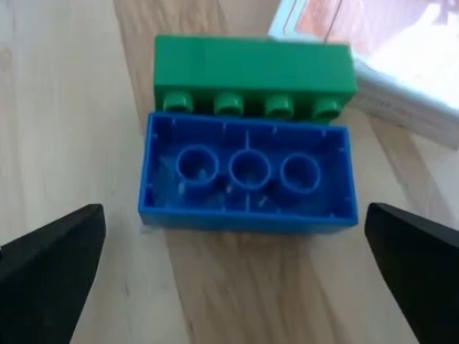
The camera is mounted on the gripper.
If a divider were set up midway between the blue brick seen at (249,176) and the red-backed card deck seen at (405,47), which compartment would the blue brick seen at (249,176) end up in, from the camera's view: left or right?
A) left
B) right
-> A
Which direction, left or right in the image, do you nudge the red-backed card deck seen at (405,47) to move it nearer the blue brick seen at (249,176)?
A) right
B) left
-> B
